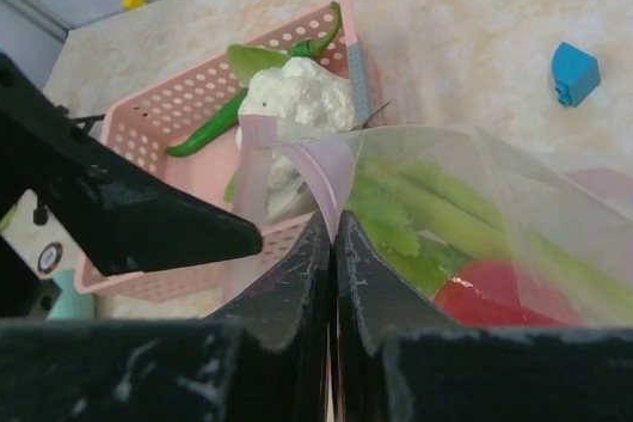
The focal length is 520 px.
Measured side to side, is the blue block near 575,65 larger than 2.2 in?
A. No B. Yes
A
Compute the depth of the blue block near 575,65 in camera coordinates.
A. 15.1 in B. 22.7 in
A
